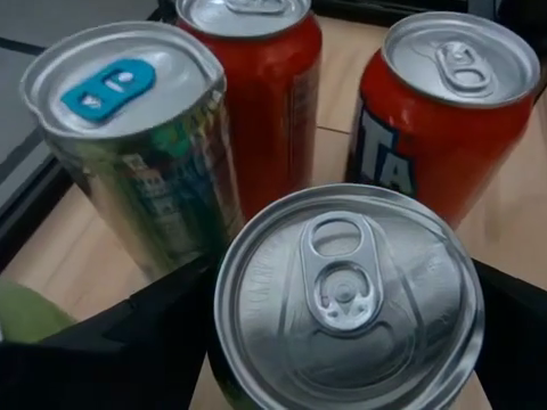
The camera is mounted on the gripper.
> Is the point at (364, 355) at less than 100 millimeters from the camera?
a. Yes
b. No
a
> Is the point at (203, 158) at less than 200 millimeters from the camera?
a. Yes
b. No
a
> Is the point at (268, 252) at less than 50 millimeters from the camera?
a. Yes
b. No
b
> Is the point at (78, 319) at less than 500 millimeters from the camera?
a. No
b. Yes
b
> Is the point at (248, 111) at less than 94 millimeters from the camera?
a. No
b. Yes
a
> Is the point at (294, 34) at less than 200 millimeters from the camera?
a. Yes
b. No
a
